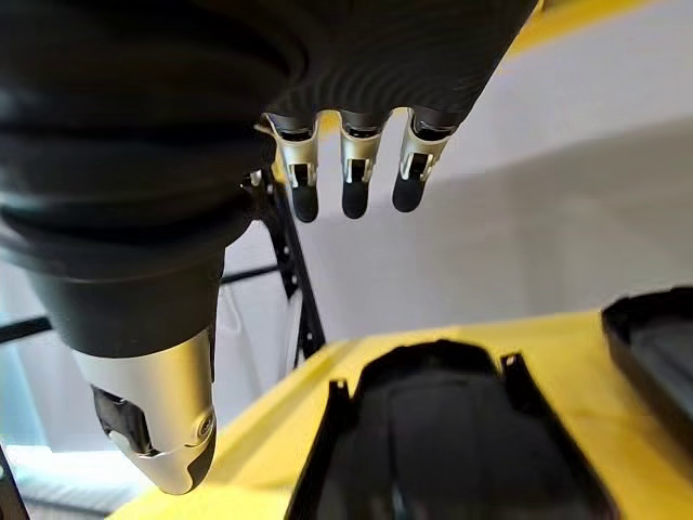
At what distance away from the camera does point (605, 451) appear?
23.8cm

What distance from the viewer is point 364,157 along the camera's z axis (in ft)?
0.574

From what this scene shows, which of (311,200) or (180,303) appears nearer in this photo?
(180,303)

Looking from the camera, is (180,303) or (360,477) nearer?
(180,303)

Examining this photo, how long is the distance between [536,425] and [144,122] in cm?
29.5

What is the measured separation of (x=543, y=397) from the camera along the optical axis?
0.857 feet

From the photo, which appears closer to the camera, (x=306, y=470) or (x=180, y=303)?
(x=180, y=303)

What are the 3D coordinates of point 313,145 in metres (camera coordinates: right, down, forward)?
(-0.008, -0.065, 0.170)

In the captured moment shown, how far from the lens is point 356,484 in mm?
233

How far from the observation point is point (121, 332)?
7.4cm

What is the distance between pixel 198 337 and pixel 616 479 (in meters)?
0.289

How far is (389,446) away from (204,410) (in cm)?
19.8

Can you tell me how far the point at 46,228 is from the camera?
5.5cm

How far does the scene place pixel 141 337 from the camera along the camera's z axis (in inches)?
3.04

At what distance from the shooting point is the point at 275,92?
6.2 centimetres

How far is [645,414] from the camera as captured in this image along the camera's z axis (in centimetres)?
26.9

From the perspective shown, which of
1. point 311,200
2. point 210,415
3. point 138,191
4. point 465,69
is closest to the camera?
point 138,191

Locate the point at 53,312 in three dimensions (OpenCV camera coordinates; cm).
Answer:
(-5.7, 0.7, 7.1)

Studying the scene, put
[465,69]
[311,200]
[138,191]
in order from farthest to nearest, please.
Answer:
[311,200] → [465,69] → [138,191]

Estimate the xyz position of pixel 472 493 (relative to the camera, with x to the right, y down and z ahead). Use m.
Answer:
(0.087, 0.133, 0.211)

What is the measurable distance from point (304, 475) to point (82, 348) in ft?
0.626

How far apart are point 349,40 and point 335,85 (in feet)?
0.044
